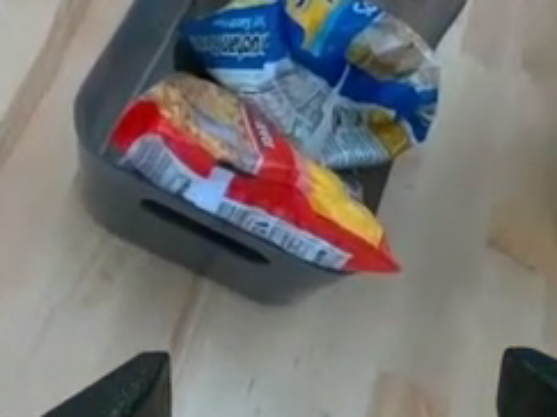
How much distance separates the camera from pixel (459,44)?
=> Maybe 18.8 inches.
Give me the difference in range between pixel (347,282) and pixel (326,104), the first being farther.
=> Around 3.0 inches, I think.
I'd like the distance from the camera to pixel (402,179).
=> Roughly 16.6 inches from the viewpoint.
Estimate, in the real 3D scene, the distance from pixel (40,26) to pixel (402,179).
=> About 8.3 inches, straight-line.
